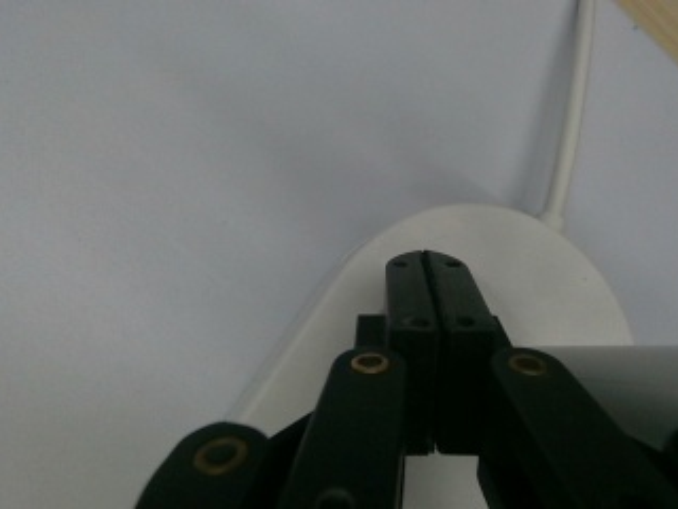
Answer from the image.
The Euclidean distance from the surface at <187, 196> to the surface at <106, 198> measures 0.8 in.
The distance separating the surface at <280, 160> and the surface at <600, 340> is roughly 4.4 in.
The camera sees the surface at <437, 387> at a depth of 2.9 in.
The surface at <393, 249> and the surface at <248, 414> are 2.1 in apart.
The distance between the lens and the surface at <187, 196> is 5.5 in.
